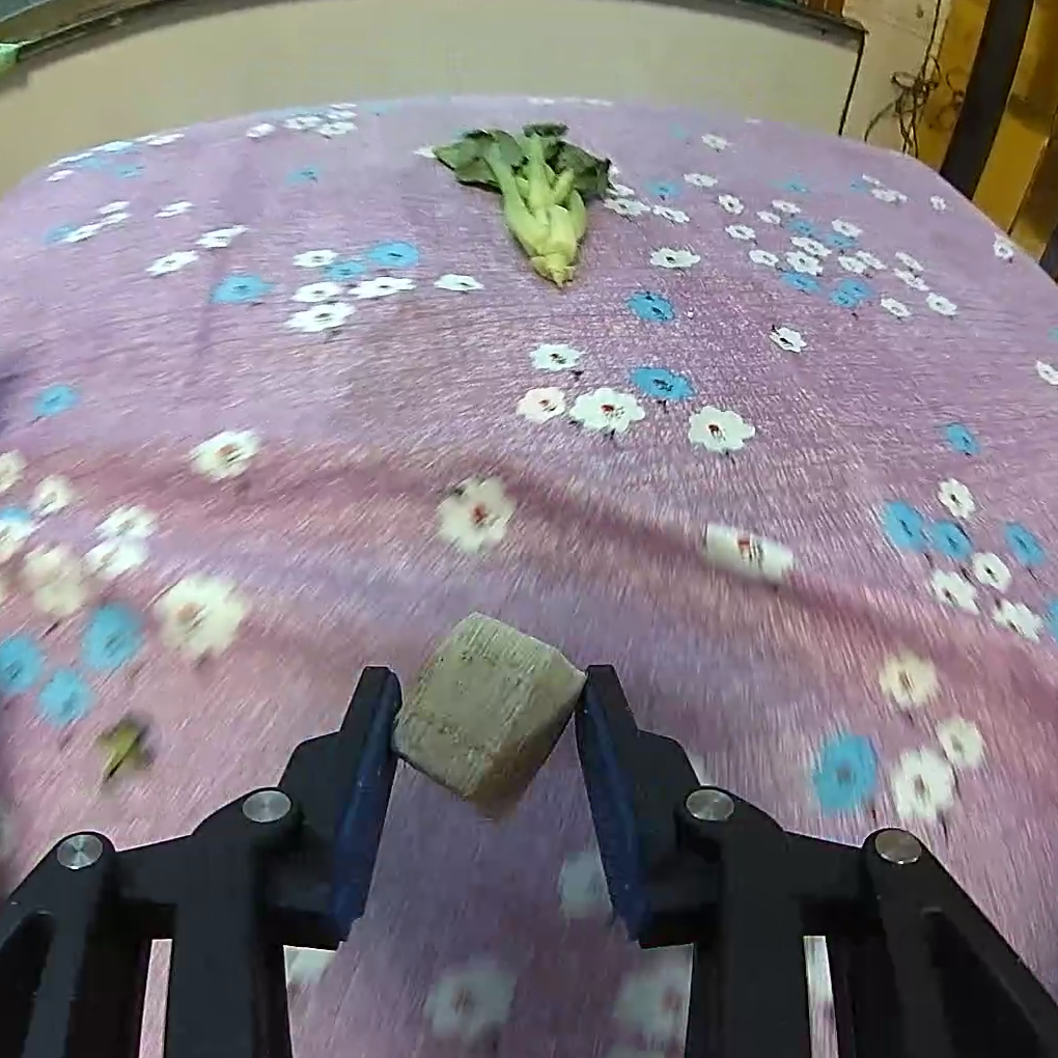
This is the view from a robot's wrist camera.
- Assuming the axes x right, y down, z forward, what is the location of the greens in cm relative to the camera?
= (2.5, -16.9, 29.9)
